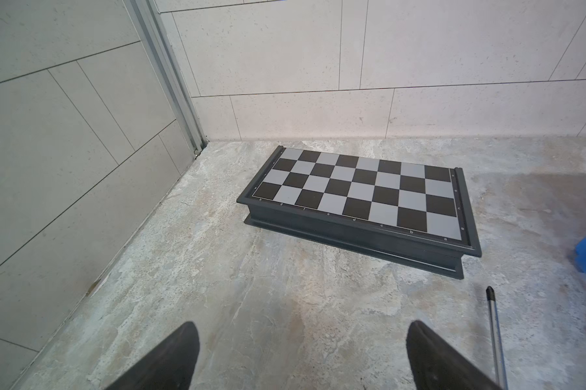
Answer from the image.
From the end effector fingertips to the checkerboard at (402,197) it is 18.7 centimeters.
